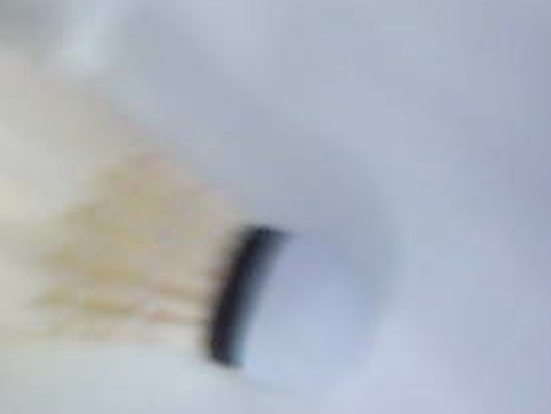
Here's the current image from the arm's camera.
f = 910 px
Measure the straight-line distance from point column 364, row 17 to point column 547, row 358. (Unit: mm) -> 72
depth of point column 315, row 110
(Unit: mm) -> 184
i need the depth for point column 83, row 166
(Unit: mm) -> 169
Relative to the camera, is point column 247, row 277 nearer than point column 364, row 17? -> Yes.
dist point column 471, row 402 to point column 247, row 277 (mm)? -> 42
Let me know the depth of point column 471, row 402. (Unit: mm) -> 161
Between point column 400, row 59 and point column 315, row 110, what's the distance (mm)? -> 19
